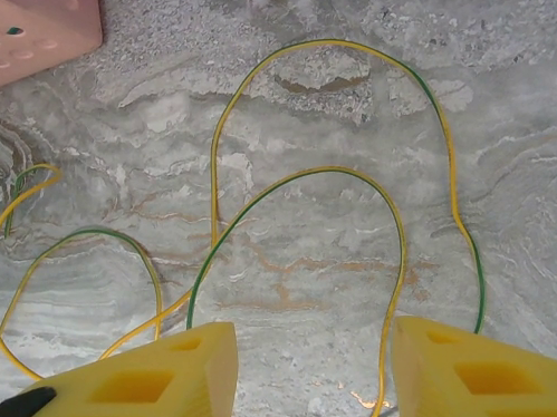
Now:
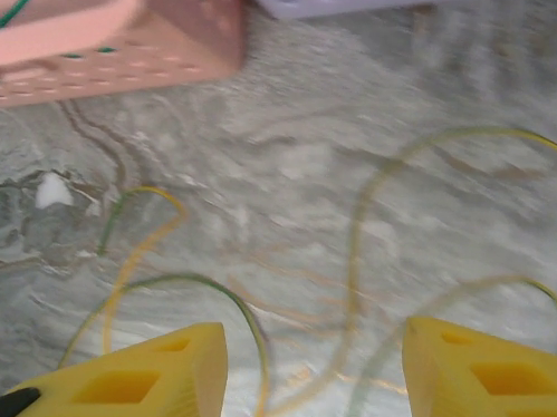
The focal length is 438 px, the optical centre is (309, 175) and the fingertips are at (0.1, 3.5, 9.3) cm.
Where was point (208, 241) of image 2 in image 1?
[94, 203]
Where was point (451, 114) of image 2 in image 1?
[281, 42]
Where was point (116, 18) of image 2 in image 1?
out of view
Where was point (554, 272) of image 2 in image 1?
[387, 167]
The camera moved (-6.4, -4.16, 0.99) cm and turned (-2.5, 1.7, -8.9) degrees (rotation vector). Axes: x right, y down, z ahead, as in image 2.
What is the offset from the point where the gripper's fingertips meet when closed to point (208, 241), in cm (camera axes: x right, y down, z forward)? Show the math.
Same point in image 1: (94, 203)
Lens distortion: small
With the camera's turn undone = (94, 203) rotated by (2.5, -1.7, 8.9) degrees = (77, 149)
Disparity in x = 77 − 208 = -131 px
Pixels from centre = 77 − 309 = -232 px
Depth = (focal length × move right − pixels from centre × move ahead) ÷ disparity = (438 × (-6.4) − (-232) × 0.99) ÷ (-131) = (-2803.2 − (-229.68)) ÷ (-131) = -2573.52 ÷ (-131) = 19.6 cm
Right of the camera = (x − centre x) × depth ÷ focal length = (208 − 309) × 19.6 ÷ 438 = -4.5 cm
Down from the camera = (y − centre y) × depth ÷ focal length = (241 − 175) × 19.6 ÷ 438 = 3.0 cm
Offset = (right, down, depth) − fingertips = (-4.5, 3.0, 19.6) − (0.1, 3.5, 9.3) = (-4.6, -0.5, 10.3) cm
Between the fingers? no
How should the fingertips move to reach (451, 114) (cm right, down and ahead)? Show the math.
Same point in image 1: (281, 42)
Lens distortion: small
With the camera's turn undone = (281, 42) rotated by (2.5, -1.7, 8.9) degrees = (290, 17)
Disparity in x = 290 − 451 = -161 px
Pixels from centre = 290 − 309 = -19 px
Depth = (focal length × move right − pixels from centre × move ahead) ÷ disparity = (438 × (-6.4) − (-19) × 0.99) ÷ (-161) = (-2803.2 − (-18.81)) ÷ (-161) = -2784.39 ÷ (-161) = 17.3 cm
Right of the camera = (x − centre x) × depth ÷ focal length = (451 − 309) × 17.3 ÷ 438 = 5.6 cm
Down from the camera = (y − centre y) × depth ÷ focal length = (114 − 175) × 17.3 ÷ 438 = -2.4 cm
Offset = (right, down, depth) − fingertips = (5.6, -2.4, 17.3) − (0.1, 3.5, 9.3) = (5.5, -5.9, 8.0) cm
Between the fingers? no
